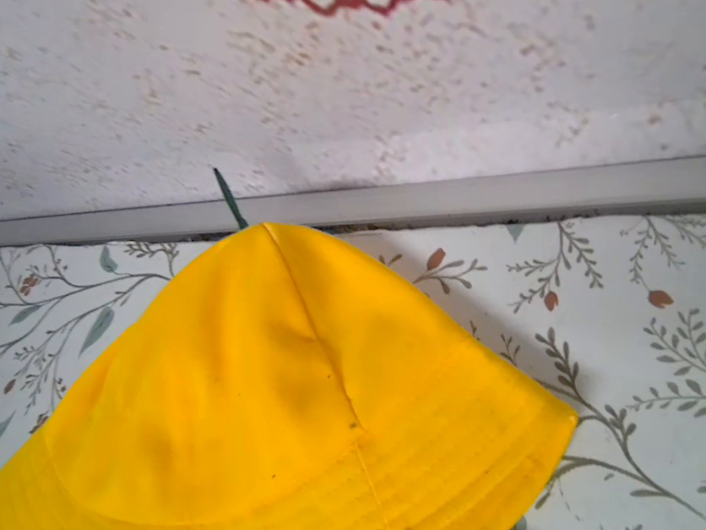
(1) Guess how far the spot at pixel column 600, row 330 is from the lens.
Options: 8.5 inches | 15.9 inches
Solution: 8.5 inches
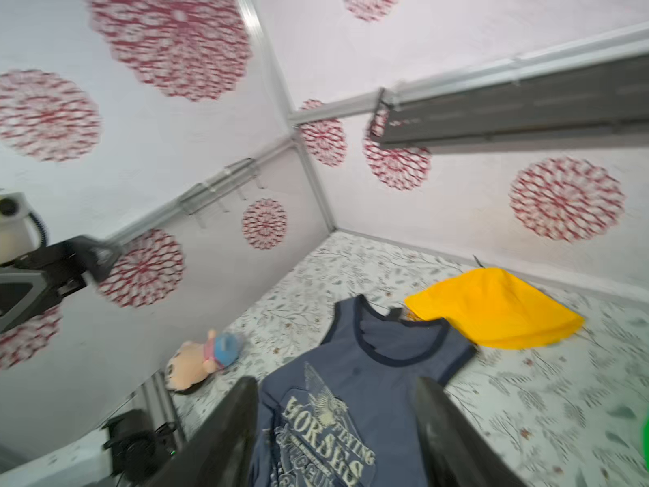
(2) Guess how far the spot at pixel column 398, row 358 is from the lens.
Options: 22.6 inches | 11.2 inches
Solution: 22.6 inches
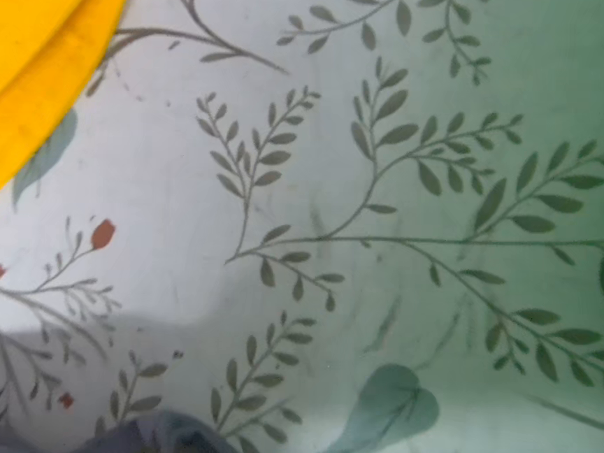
(3) Guess how far the spot at pixel column 414, row 105 is from the lens.
Options: 17.0 inches | 5.7 inches | 29.4 inches | 9.9 inches
Solution: 5.7 inches
